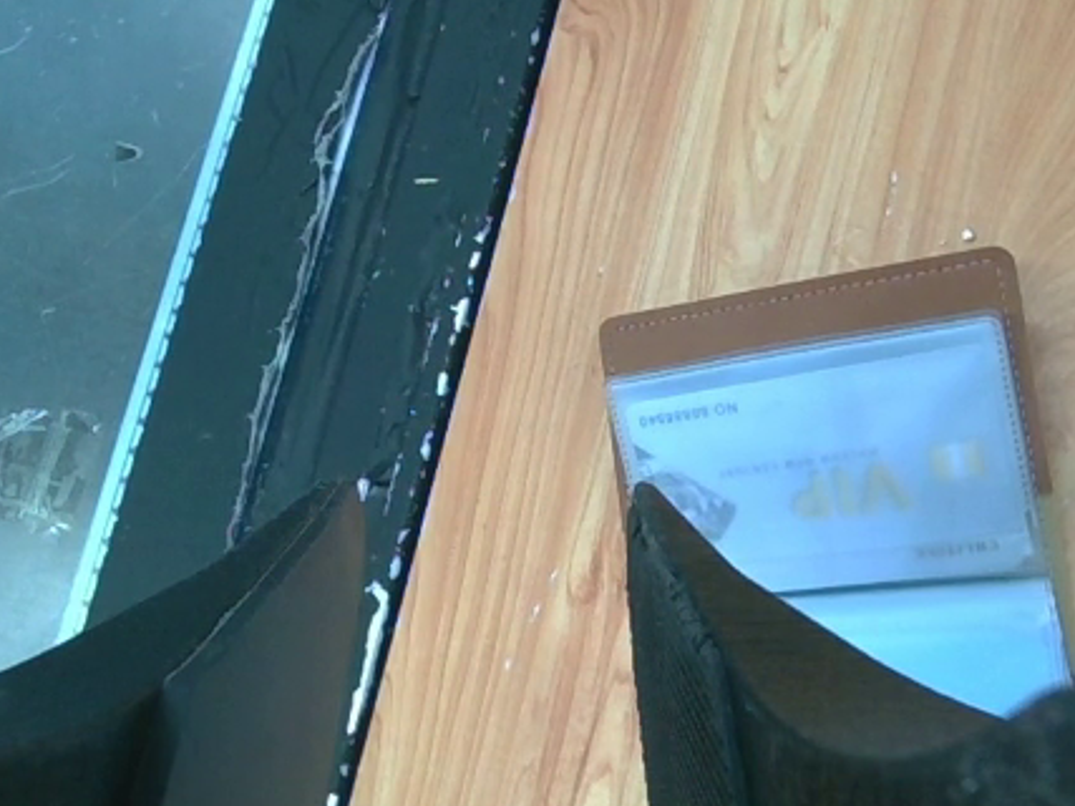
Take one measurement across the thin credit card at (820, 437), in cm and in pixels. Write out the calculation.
Physical span ~ 5.9 cm
Endpoints: (805, 347), (846, 585)
Span in pixels = sqrt((846 - 805)**2 + (585 - 347)**2) = 242 px
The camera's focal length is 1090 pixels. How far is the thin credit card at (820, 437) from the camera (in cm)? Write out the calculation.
Distance = focal length * physical span / span in pixels = 1090 * 5.9 / 242 = 26.6 cm
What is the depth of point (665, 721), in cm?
9.6
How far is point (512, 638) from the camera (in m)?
0.308
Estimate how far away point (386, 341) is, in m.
0.354
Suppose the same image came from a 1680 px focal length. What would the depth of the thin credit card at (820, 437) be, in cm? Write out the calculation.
Distance = focal length * physical span / span in pixels = 1680 * 5.9 / 242 = 41.0 cm
